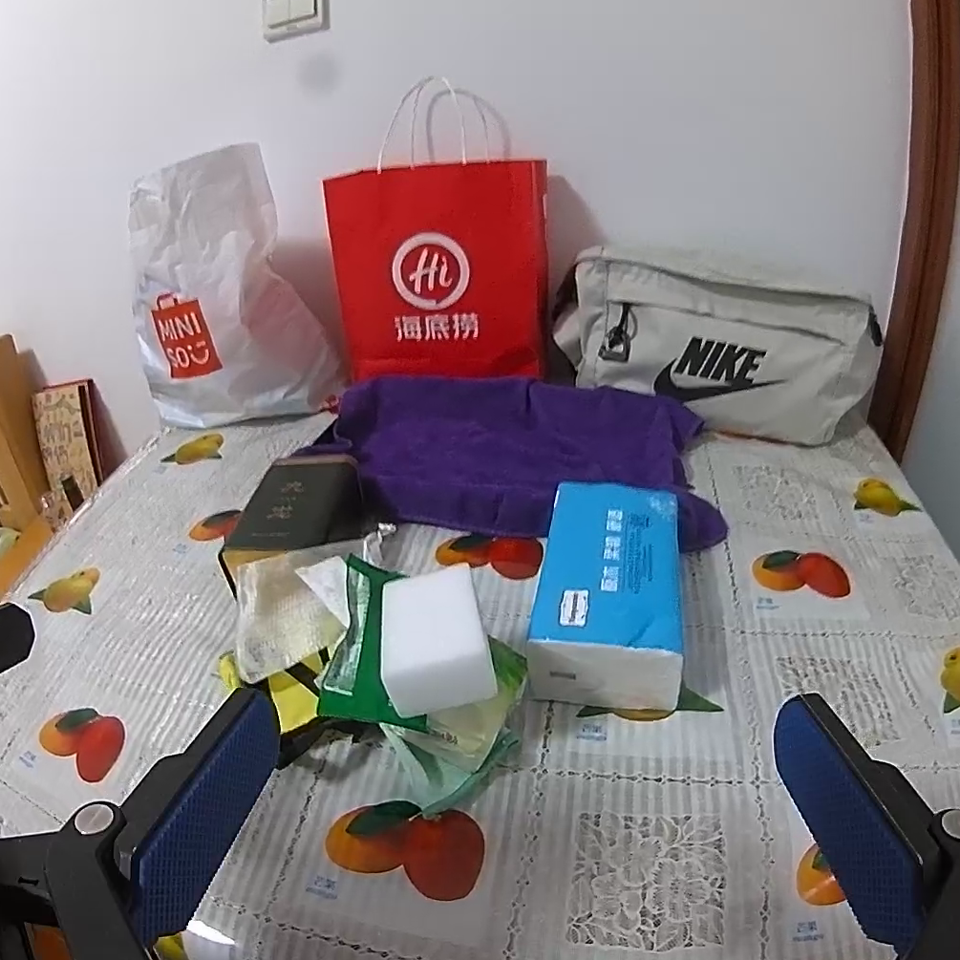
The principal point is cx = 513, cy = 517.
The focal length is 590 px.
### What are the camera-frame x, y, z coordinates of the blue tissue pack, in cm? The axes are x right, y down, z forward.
4.1, 6.0, 31.3

